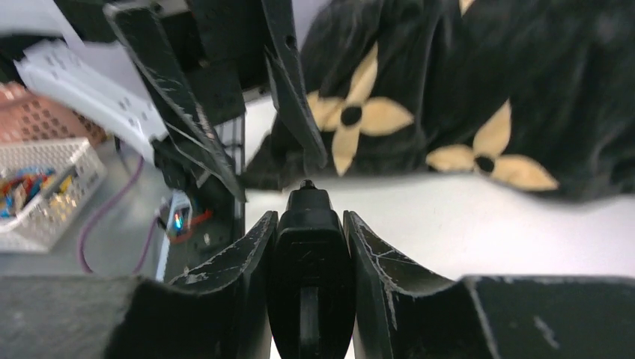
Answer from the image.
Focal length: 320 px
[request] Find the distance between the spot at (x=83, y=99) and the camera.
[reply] About 16.3 in.
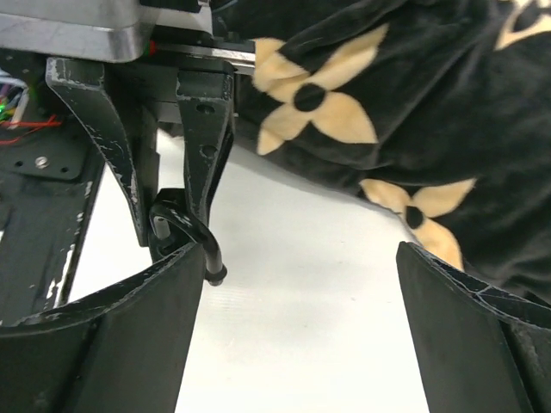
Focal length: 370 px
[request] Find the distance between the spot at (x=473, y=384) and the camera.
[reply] About 3.2 in.
